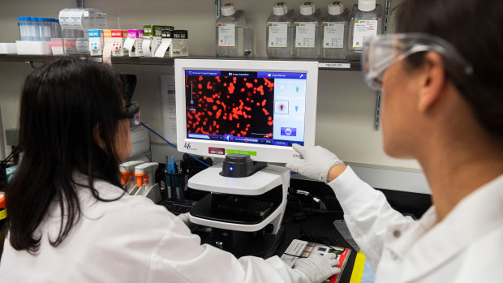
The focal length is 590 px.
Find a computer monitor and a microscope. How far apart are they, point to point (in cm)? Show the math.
Computer monitor: pixel (246, 108), depth ~ 155.1 cm
Microscope: pixel (242, 203), depth ~ 149.9 cm
Difference across the image ~ 24.5 cm
Depth difference = 155.1 - 149.9 = 5.2 cm
Distance = sqrt(difference across the image**2 + depth difference**2) = sqrt(24.5**2 + 5.2**2) = 25.0 cm
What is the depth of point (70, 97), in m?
1.139
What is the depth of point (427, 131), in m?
0.932
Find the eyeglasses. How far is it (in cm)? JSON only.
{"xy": [403, 49], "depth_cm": 92.4}
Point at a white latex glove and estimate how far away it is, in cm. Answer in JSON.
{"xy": [314, 162], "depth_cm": 144.2}
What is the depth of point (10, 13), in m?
2.215
